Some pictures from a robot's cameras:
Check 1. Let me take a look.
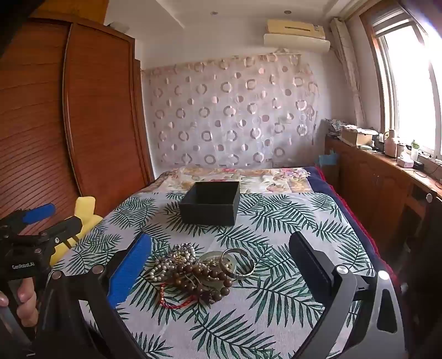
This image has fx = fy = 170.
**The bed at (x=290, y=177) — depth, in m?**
1.32 metres

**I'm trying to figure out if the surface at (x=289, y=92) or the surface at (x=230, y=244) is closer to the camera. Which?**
the surface at (x=230, y=244)

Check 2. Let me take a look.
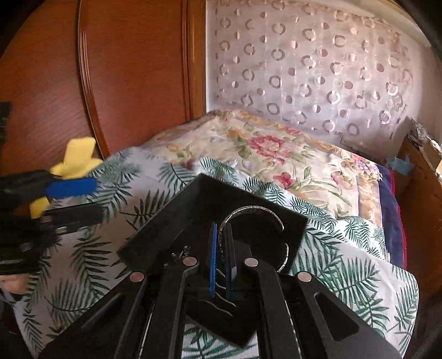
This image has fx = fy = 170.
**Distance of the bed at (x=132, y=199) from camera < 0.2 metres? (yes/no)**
no

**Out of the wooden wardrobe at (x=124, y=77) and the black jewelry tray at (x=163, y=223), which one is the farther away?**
the wooden wardrobe

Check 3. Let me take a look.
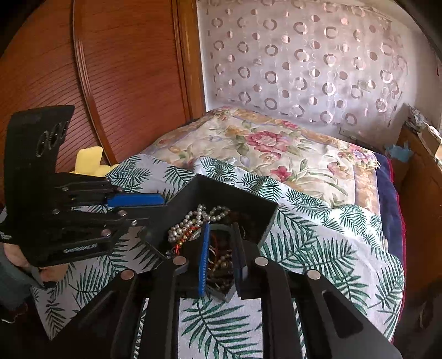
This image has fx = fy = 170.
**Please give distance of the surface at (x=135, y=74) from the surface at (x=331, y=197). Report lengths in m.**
1.18 metres

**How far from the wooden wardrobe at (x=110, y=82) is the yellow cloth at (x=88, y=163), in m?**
0.47 metres

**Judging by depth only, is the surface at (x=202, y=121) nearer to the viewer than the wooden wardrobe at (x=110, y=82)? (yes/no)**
no

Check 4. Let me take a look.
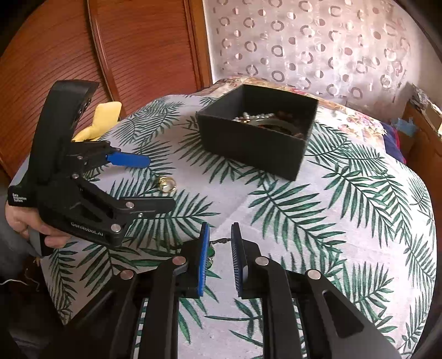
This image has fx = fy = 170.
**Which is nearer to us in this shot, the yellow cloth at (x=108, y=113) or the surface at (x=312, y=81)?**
the yellow cloth at (x=108, y=113)

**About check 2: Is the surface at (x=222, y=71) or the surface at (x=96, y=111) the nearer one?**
the surface at (x=96, y=111)

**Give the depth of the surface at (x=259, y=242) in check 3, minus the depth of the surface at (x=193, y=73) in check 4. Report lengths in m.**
-0.91 metres

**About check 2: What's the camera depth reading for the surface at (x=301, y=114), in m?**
1.56 metres

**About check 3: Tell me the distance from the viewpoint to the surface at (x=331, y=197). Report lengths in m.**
0.61 metres

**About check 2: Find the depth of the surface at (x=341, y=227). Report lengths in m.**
0.46 metres

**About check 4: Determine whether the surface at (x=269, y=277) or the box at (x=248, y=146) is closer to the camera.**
the surface at (x=269, y=277)

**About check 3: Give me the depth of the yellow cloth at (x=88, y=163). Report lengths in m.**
0.50 metres

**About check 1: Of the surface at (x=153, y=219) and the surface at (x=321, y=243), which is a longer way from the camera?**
the surface at (x=153, y=219)

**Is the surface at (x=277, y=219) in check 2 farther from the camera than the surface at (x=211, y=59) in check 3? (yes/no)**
no

